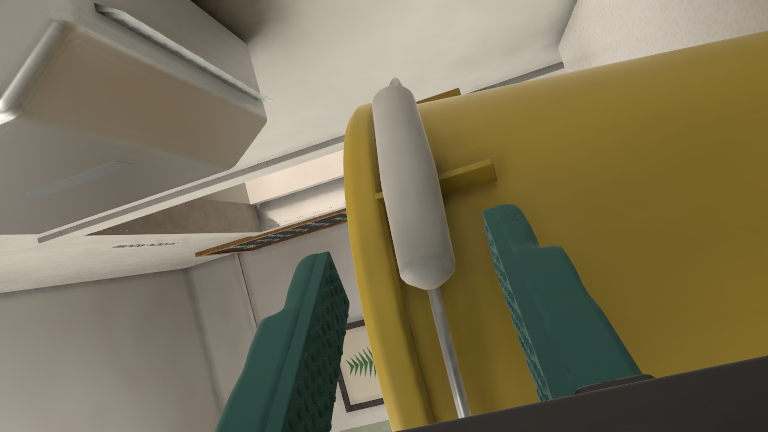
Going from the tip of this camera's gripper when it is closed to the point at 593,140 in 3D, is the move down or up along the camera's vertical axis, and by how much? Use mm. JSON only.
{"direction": "up", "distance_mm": 42}

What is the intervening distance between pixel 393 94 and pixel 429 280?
0.080 m

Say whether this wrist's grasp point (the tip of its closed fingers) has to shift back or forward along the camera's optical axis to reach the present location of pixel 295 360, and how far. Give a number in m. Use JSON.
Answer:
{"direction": "back", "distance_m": 0.045}

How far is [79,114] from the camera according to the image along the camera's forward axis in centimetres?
34.3

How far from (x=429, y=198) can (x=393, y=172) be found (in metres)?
0.017

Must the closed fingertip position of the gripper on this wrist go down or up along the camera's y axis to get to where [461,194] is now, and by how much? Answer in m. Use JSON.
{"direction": "up", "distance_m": 0.021}

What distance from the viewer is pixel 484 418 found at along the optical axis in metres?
0.062

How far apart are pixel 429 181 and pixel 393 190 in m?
0.013

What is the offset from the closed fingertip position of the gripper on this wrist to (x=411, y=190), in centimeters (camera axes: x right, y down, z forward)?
(0.0, -2.1, 1.6)

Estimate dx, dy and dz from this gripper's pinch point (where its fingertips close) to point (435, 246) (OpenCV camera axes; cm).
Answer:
(0.7, -0.3, 0.4)

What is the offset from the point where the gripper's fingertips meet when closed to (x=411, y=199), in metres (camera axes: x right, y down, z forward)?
(0.000, -0.018, 0.014)

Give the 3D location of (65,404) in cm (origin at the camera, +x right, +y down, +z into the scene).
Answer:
(-134.3, 79.5, 212.5)

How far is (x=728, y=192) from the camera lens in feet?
0.567

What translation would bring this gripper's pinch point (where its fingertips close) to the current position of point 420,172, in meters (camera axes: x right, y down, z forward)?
(0.004, -0.028, 0.021)

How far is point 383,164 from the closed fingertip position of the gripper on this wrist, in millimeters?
43

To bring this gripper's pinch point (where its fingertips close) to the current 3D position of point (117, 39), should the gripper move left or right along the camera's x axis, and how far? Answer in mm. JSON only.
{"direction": "left", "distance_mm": 185}

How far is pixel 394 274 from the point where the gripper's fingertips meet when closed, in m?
0.028

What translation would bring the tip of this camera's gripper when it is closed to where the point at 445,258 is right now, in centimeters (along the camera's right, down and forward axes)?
(1.0, 0.0, 0.3)

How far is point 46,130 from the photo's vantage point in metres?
0.335

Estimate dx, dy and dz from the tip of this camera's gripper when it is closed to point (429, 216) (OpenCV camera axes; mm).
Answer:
(6, -13, 10)
